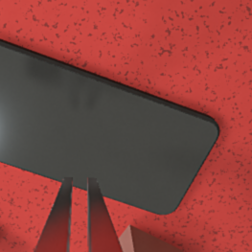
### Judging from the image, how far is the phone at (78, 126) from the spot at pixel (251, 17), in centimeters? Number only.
11.2

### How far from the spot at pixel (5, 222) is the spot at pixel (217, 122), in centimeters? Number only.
15.4

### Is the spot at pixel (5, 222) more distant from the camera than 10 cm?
Yes

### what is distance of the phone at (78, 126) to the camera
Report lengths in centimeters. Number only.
20.9

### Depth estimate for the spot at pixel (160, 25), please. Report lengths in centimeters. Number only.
19.7

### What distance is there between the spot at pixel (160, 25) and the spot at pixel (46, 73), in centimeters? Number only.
6.8

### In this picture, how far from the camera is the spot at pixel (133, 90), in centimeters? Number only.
20.5

